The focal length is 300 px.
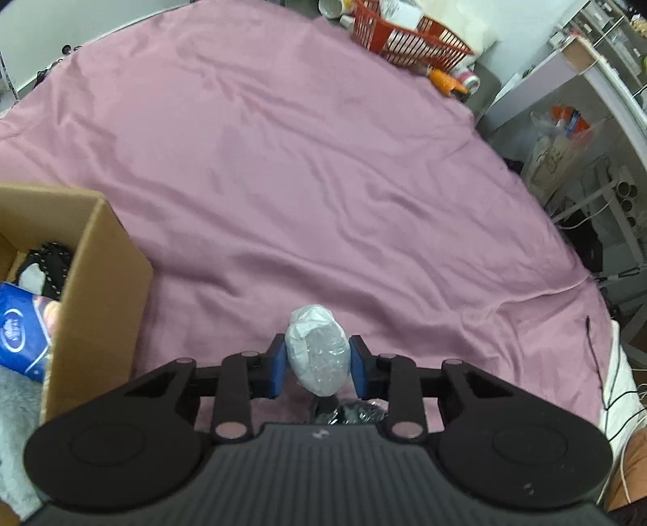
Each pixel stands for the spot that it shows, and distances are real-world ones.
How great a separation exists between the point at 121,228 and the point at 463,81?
563 millimetres

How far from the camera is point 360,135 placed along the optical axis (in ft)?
0.916

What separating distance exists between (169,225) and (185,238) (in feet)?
0.055

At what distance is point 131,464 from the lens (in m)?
0.042

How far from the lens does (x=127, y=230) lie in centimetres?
17.8

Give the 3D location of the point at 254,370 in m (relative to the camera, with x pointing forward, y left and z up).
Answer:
(0.102, 0.023, -0.036)

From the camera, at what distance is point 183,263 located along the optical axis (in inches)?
7.28

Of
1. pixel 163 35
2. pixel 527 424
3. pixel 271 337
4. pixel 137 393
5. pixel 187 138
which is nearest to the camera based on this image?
pixel 527 424

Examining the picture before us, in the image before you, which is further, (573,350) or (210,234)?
(573,350)

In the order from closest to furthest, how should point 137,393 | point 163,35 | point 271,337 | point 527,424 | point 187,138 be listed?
point 527,424 < point 137,393 < point 271,337 < point 187,138 < point 163,35

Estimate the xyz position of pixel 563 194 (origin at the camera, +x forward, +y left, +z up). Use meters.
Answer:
(0.559, -0.620, 0.195)

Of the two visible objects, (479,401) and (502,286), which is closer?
(479,401)

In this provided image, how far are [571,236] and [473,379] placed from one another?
0.877 meters

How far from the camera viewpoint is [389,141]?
0.288m

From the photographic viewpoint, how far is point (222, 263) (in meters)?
0.190

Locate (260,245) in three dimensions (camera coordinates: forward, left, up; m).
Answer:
(0.195, 0.039, 0.016)

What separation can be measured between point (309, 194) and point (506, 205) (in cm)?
24.2

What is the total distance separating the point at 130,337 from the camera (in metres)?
0.146

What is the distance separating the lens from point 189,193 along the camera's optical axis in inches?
8.24

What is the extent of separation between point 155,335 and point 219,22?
40.8cm

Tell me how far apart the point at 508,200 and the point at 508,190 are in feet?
0.061

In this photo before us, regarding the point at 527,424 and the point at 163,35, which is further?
the point at 163,35

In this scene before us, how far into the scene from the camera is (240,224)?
20.7 cm
